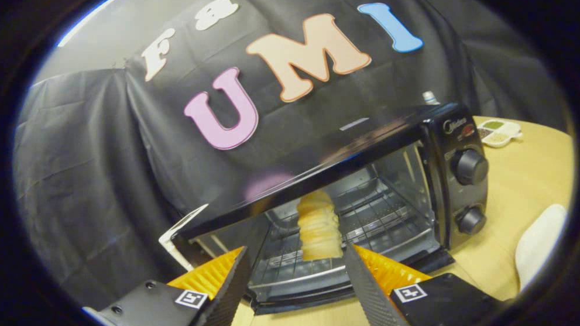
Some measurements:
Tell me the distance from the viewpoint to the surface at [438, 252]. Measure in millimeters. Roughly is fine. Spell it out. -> One hundred fifty millimetres.
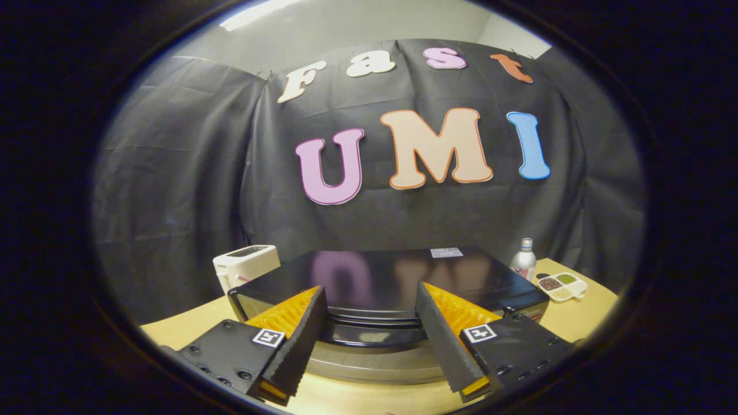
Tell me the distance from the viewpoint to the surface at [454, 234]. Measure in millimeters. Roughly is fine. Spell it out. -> Five hundred eighty millimetres.
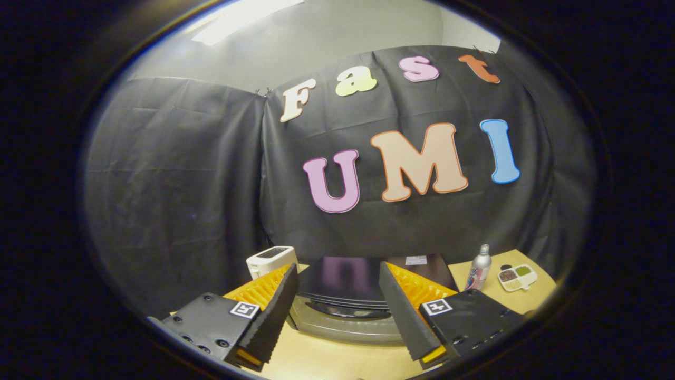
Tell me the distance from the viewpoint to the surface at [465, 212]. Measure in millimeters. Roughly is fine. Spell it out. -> Five hundred forty-five millimetres.
